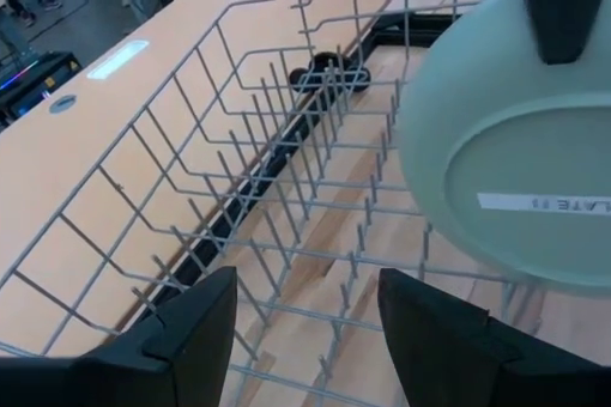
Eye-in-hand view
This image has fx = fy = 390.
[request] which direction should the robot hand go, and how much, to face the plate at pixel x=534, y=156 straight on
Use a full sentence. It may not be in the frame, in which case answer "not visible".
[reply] The in-plane displacement between the gripper axis and the plate at pixel x=534, y=156 amounts to 4.4 inches right and 0.8 inches up.
